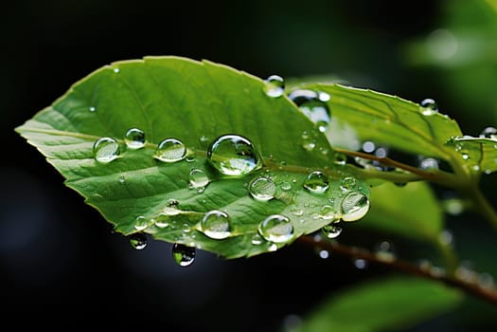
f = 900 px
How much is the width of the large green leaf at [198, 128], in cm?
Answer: Approx. 2.4 centimetres.
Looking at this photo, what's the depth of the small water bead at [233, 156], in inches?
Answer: Approx. 4.6 inches.
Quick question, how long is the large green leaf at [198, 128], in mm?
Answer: Approx. 46 millimetres.
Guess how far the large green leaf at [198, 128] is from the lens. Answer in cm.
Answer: Approx. 12.2 centimetres.
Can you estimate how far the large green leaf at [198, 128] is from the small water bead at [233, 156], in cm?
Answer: Approx. 0.8 centimetres.
